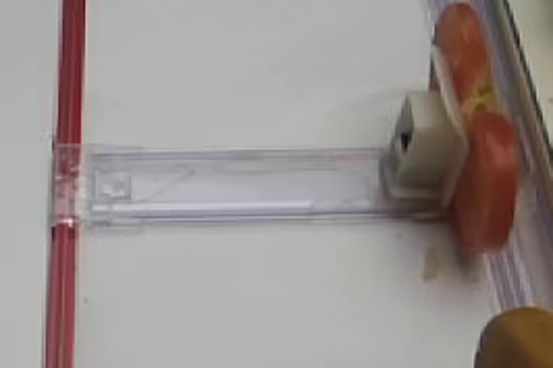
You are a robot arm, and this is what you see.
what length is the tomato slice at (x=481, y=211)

approximately 4.7 centimeters

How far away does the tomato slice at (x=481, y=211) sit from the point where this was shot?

approximately 34.3 centimeters

